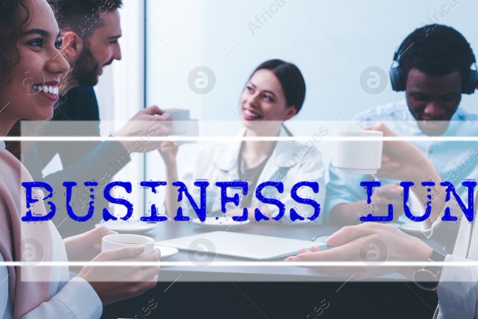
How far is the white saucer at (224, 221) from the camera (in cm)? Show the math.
Opposite edges: (191, 222), (249, 221)
True size: about 19.2 cm
Size in the image = sqrt((249 - 191)^2 + (222 - 221)^2) = 58 px
Focal length: about 470 px
Distance = focal length * true size / size in the image = 470 * 19.2 / 58 = 155.6 cm
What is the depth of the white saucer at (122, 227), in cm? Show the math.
Opposite edges: (95, 225), (151, 229)
True size: about 16.9 cm
Size in the image = sqrt((151 - 95)^2 + (229 - 225)^2) = 56 px
Distance = focal length * true size / size in the image = 470 * 16.9 / 56 = 141.8 cm
